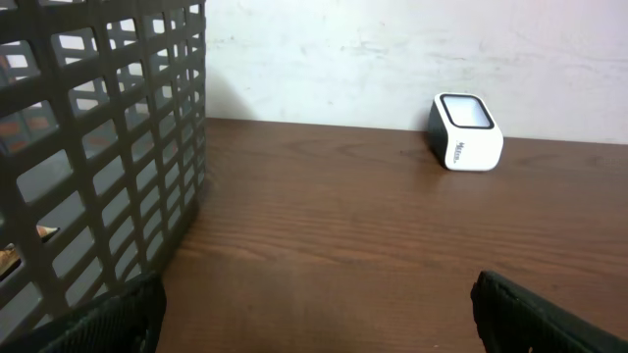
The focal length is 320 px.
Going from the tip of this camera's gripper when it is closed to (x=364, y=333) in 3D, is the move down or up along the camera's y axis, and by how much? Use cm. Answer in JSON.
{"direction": "down", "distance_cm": 9.5}

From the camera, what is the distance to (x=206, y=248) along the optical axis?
1.073ft

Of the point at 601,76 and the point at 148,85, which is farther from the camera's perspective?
the point at 601,76

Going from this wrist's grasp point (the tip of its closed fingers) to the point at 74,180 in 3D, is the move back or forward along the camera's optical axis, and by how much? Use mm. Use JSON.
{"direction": "forward", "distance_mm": 60}

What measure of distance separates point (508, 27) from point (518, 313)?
1.971ft

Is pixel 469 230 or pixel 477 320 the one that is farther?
pixel 469 230

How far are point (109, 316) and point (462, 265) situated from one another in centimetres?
32.9

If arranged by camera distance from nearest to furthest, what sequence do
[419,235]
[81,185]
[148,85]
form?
1. [81,185]
2. [148,85]
3. [419,235]

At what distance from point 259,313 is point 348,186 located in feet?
0.71

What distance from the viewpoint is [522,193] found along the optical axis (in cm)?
44.8

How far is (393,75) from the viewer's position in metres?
0.57

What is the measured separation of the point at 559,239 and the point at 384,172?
0.23m

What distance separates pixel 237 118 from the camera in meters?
0.61

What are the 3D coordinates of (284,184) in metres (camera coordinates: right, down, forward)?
(-0.044, 0.011, 0.434)

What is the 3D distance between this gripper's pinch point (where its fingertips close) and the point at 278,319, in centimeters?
19.3

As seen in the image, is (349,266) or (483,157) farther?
(483,157)

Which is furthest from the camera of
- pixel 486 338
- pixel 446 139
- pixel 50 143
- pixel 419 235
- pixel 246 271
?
pixel 446 139

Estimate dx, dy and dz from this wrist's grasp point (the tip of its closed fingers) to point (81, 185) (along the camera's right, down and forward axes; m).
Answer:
(-0.118, -0.029, 0.066)

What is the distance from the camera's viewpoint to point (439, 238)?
36.0 cm

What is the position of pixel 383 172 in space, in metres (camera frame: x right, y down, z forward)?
(0.100, -0.007, 0.477)

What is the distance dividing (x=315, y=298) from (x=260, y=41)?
435 mm

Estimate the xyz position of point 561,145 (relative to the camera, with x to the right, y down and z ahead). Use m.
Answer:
(0.464, -0.060, 0.596)

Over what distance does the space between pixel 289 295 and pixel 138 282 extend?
0.711 ft

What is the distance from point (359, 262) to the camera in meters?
0.33

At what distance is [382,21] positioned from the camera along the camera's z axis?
52.2cm

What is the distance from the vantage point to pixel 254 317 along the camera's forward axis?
0.27 m

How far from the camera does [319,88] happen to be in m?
0.58
